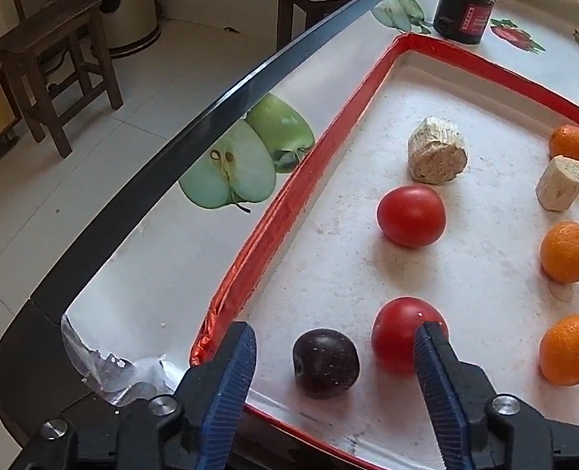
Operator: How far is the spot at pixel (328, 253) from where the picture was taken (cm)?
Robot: Approximately 19.2 cm.
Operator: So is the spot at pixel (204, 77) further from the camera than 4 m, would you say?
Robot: No.
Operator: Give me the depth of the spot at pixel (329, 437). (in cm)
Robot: Approximately 14.3 cm.
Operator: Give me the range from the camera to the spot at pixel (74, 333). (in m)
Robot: Approximately 0.133 m.
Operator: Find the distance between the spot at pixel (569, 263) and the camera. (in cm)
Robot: Approximately 16.7 cm.
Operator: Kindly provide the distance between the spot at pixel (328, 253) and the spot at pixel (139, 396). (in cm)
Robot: Approximately 11.2 cm.
